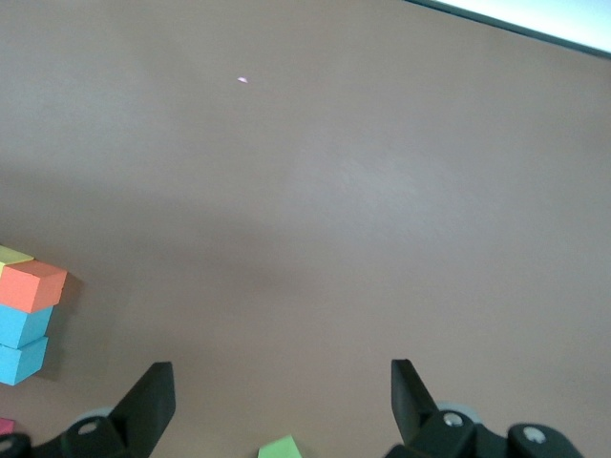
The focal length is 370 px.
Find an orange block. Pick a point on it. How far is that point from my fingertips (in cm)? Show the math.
Where the fingertips would meet: pixel (283, 364), depth ≈ 16.4 cm
Orange block: pixel (32, 283), depth ≈ 55.2 cm
Forward = object depth - fingertip depth = 55.2 - 16.4 = 38.8 cm
Right of the fingertips ≈ -40.4 cm
Down from the fingertips ≈ 2.1 cm
Total distance = √(forward² + right² + down²) = √(38.8² + (-40.4)² + 2.1²) = 56.1 cm
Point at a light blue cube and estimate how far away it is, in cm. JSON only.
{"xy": [22, 328], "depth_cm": 56.1}
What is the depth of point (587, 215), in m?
0.581
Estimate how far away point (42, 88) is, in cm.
59.4
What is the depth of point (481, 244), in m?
0.591
